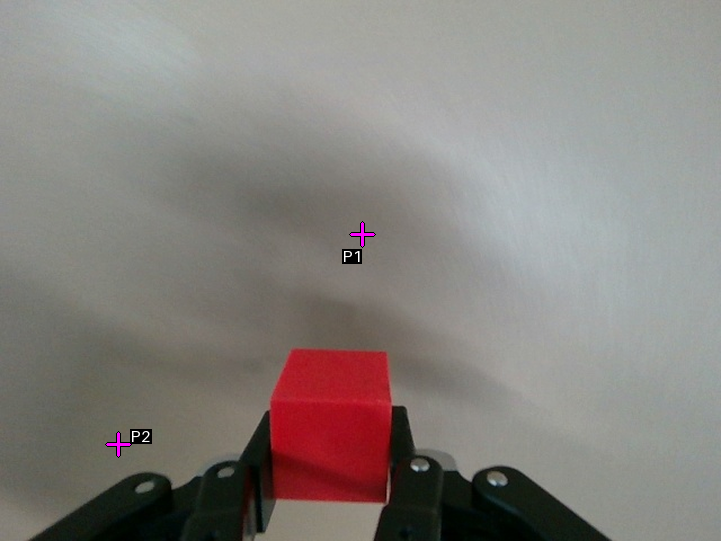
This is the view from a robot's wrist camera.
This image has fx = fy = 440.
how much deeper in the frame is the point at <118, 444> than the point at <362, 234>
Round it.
4 cm
